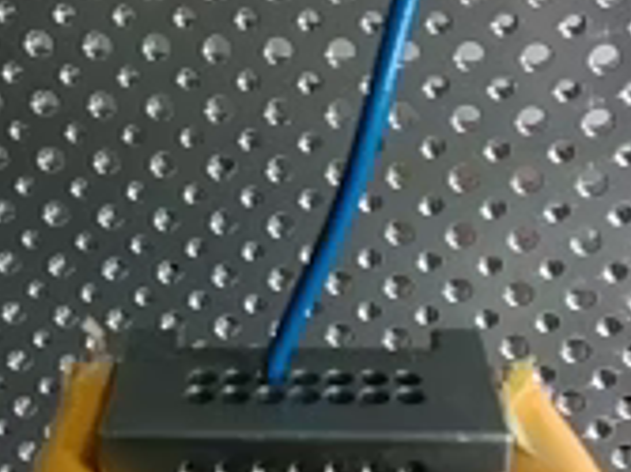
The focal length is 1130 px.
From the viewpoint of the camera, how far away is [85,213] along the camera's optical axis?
39.4 centimetres

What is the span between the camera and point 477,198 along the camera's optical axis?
14.62 inches

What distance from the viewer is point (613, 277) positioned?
0.38 m

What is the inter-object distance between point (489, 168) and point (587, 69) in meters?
0.04

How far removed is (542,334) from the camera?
1.270 feet

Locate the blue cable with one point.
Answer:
[372, 96]

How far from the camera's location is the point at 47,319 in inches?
16.26

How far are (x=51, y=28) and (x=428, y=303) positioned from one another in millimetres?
156

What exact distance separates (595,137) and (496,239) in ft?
0.15

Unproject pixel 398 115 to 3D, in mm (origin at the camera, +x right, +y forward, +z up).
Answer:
(27, 364, 39)

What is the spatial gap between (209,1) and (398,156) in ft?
0.26

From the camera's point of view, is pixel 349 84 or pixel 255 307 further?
pixel 255 307

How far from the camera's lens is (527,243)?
375 mm

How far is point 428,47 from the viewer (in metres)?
0.35

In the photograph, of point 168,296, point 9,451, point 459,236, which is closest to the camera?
point 459,236

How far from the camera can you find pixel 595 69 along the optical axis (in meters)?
0.35

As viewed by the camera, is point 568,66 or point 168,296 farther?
point 168,296

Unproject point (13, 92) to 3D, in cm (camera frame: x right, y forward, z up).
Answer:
(-10.2, 38.0, 4.8)
